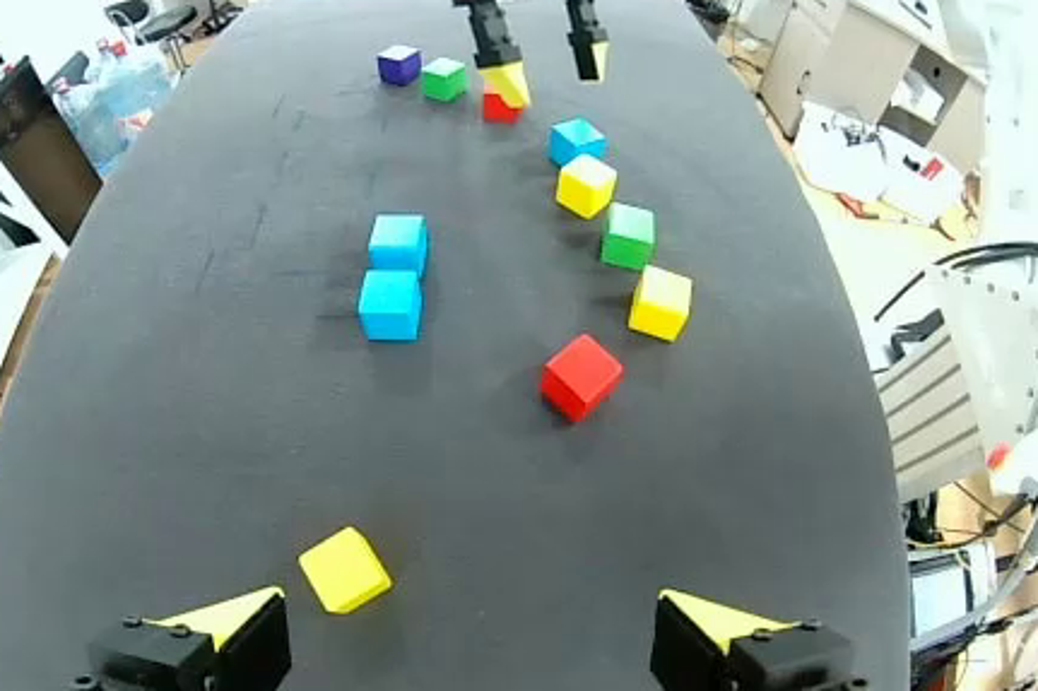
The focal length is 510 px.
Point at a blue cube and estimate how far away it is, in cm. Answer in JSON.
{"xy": [388, 292], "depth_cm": 28.1}
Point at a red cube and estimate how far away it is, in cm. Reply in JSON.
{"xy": [581, 371], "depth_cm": 25.9}
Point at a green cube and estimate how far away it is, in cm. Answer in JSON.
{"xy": [629, 227], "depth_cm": 29.8}
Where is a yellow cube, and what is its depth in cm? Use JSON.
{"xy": [345, 571], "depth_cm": 22.1}
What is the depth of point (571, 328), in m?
0.302
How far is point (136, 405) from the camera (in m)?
0.286
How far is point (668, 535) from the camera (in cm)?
25.1
